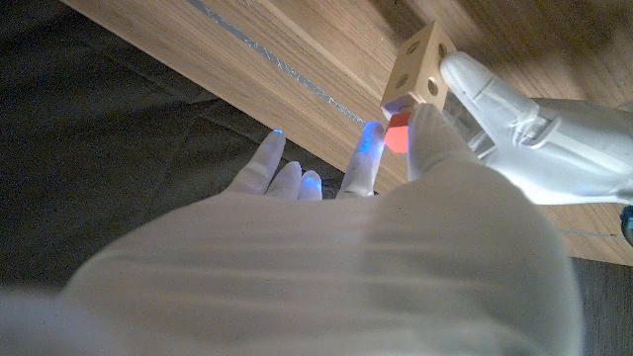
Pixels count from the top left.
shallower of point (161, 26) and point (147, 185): Point (161, 26)
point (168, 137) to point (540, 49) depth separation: 11in
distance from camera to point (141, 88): 19in
